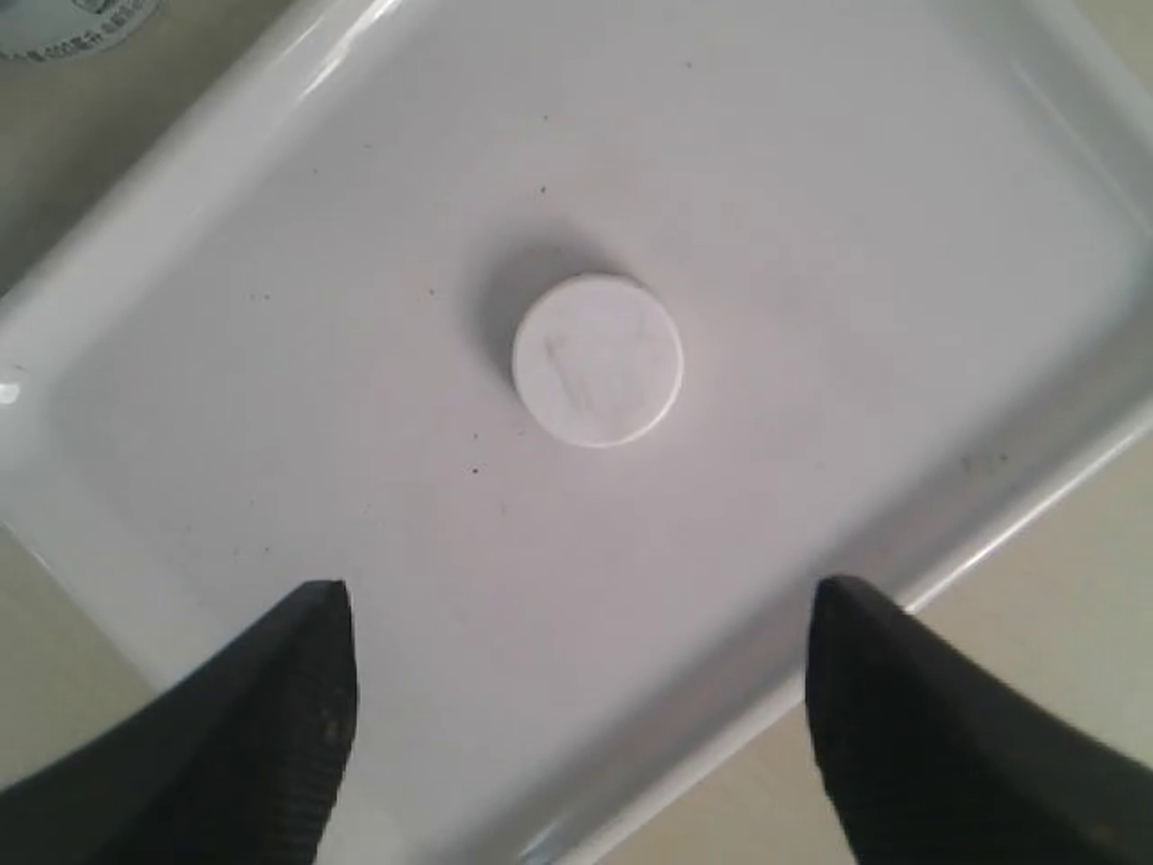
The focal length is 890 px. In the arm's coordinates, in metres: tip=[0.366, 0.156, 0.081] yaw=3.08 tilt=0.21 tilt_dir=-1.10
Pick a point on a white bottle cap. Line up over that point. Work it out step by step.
White bottle cap: at (600, 359)
Going straight down, the gripper lands at: (616, 464)
Error right in the image: about -0.005 m
Error up in the image: about 0.027 m
Image right, in the arm's axes = (cos(yaw), sin(yaw)) = (cos(3.08), sin(3.08)) = (-0.998, 0.062)
Image up, in the arm's axes = (-sin(yaw), cos(yaw)) = (-0.062, -0.998)
Move = error right * image right + error up * image up = -0.005 * (-0.998, 0.062) + 0.027 * (-0.062, -0.998) = (0.003, -0.027) m
New position = tip + move = (0.366, 0.156) + (0.003, -0.027) = (0.369, 0.129) m
Distance to move = sqrt(0.003^2 + (-0.027)^2) = 0.027 m
Lined up before the move (within 0.02 m)? 0.027 >= 0.02, so no
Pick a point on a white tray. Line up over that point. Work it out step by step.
White tray: at (867, 217)
Going straight down, the gripper lands at: (616, 464)
Error right in the image: about 0.055 m
Error up in the image: about 0.061 m
Image right, in the arm's axes = (cos(yaw), sin(yaw)) = (cos(3.08), sin(3.08)) = (-0.998, 0.062)
Image up, in the arm's axes = (-sin(yaw), cos(yaw)) = (-0.062, -0.998)
Move = error right * image right + error up * image up = 0.055 * (-0.998, 0.062) + 0.061 * (-0.062, -0.998) = (-0.059, -0.057) m
New position = tip + move = (0.366, 0.156) + (-0.059, -0.057) = (0.307, 0.099) m
Distance to move = sqrt((-0.059)^2 + (-0.057)^2) = 0.082 m
Lined up before the move (within 0.02 m)? 0.082 >= 0.02, so no
